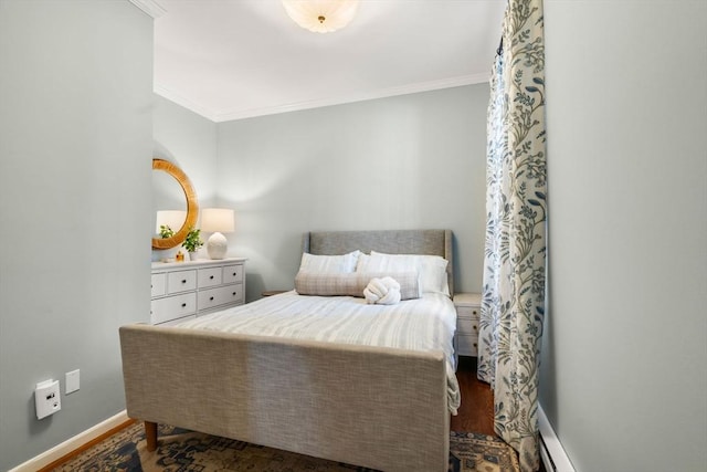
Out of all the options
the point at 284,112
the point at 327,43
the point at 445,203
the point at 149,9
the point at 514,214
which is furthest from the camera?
the point at 284,112

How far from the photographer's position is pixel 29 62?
4.93 ft

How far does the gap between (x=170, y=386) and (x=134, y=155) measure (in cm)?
144

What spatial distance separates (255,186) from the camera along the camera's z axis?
3.82m

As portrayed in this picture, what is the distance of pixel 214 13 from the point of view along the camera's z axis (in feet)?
7.07

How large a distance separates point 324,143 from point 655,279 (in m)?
3.22

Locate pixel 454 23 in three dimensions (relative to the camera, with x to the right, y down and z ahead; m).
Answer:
(0.74, -1.55, 2.28)

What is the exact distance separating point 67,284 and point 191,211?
1.94 metres

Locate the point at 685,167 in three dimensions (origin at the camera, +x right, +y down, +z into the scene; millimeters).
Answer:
(650, -134, 610)

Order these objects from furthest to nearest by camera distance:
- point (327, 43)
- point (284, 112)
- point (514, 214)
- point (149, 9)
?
point (284, 112), point (327, 43), point (149, 9), point (514, 214)

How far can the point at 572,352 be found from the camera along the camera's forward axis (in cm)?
118

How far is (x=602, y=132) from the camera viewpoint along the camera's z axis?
37.1 inches

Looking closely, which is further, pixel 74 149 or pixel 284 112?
pixel 284 112

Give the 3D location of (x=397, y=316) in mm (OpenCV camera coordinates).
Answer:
(268, 495, 1914)

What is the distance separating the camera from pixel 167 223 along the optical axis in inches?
126

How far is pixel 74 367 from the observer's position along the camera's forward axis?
168 centimetres

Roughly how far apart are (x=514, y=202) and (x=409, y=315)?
2.92 ft

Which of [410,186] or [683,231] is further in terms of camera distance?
[410,186]

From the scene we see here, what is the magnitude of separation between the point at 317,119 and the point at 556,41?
8.64ft

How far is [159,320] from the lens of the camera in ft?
8.63

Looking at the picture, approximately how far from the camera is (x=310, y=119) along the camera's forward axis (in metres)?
3.59

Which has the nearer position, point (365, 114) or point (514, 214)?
point (514, 214)

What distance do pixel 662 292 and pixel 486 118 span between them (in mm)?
2707
